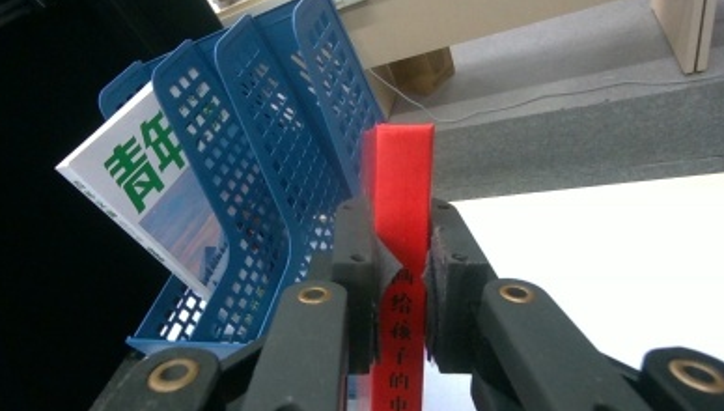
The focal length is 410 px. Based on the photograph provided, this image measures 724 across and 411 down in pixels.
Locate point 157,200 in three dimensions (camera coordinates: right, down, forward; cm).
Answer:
(-18.9, -0.4, 37.0)

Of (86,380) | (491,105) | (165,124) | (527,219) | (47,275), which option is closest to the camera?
(165,124)

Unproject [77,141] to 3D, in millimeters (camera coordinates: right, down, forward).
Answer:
(-838, -190, 1168)

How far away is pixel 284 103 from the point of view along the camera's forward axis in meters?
0.42

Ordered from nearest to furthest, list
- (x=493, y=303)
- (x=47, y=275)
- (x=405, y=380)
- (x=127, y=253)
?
(x=493, y=303)
(x=405, y=380)
(x=47, y=275)
(x=127, y=253)

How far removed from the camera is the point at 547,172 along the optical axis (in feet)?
4.34

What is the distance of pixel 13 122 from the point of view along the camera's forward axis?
1017 millimetres

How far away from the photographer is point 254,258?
1.535 feet

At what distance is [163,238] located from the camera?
0.37m

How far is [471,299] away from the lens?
80 mm

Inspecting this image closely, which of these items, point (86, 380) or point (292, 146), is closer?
point (292, 146)

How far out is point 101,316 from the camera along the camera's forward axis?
1227 mm

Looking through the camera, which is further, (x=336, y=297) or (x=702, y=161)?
(x=702, y=161)

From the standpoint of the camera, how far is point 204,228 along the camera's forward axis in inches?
16.26

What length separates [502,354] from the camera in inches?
2.51

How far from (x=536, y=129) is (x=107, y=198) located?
145.7 cm

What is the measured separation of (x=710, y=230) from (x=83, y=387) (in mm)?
1487

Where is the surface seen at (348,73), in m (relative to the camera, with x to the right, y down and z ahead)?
(-0.013, -0.122, 0.376)

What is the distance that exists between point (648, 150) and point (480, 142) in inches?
20.89

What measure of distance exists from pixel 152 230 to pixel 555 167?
4.171 ft

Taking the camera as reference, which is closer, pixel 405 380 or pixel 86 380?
pixel 405 380

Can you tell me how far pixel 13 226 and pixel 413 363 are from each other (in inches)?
50.88

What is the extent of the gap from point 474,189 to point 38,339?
136.5 cm
